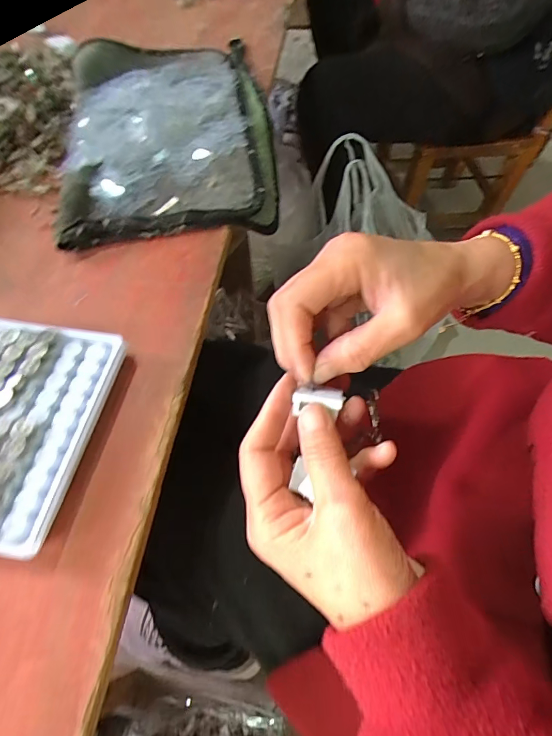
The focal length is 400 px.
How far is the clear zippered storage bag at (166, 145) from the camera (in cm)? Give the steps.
Opposite edges: (64, 157), (276, 157)
Real size ~ 20.7 cm
Size in the image = 276 - 64 = 212 px
Depth = focal length * real size / size in the image = 400 * 20.7 / 212 = 39.1 cm
